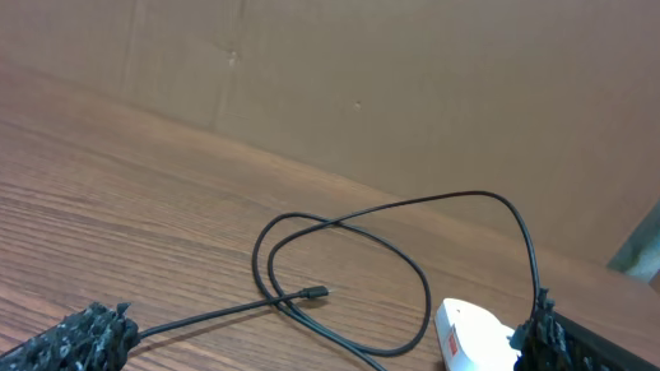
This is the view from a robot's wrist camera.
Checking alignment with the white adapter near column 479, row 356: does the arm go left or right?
Right
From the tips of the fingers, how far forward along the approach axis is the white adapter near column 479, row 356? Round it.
About 0.15 m
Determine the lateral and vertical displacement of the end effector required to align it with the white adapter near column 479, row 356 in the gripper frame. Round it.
0.11 m to the right, 0.18 m down
